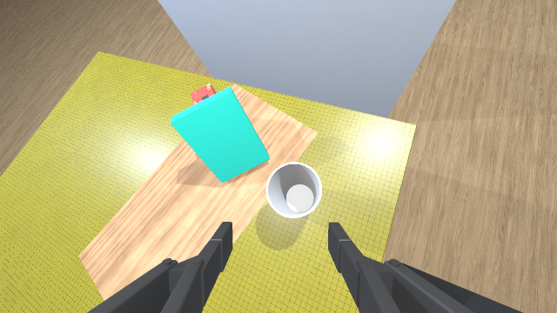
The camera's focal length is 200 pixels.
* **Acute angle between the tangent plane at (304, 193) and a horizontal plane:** 0°
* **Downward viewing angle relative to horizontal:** 67°
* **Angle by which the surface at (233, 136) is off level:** 60°
